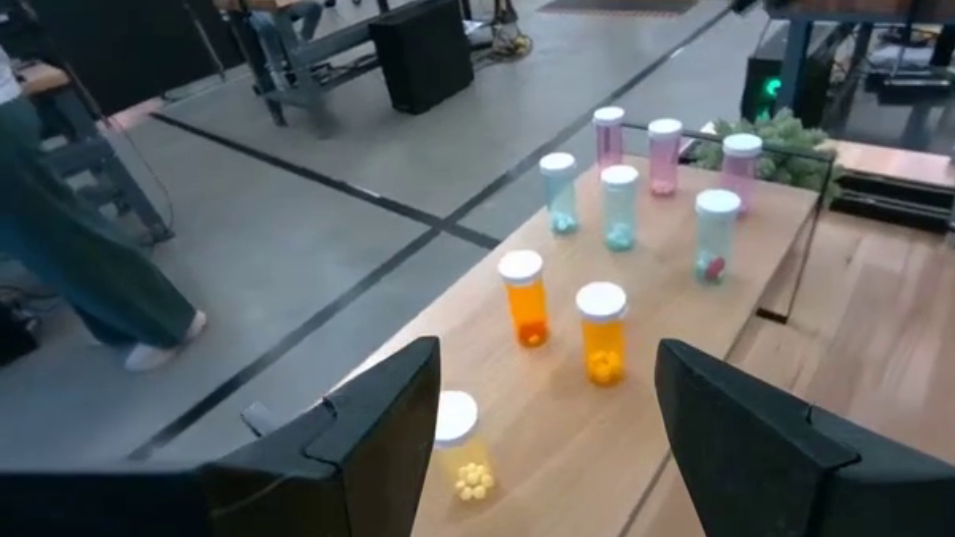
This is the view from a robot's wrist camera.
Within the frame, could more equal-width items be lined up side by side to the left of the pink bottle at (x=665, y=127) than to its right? yes
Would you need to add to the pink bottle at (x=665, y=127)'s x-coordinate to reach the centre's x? no
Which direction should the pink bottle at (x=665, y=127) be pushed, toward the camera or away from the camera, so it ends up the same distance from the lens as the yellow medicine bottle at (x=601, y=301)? toward the camera
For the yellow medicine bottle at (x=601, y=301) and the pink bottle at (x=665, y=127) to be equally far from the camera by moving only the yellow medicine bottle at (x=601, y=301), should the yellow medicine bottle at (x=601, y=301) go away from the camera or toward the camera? away from the camera
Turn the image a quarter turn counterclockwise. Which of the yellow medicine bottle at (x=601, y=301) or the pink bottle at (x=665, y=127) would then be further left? the pink bottle
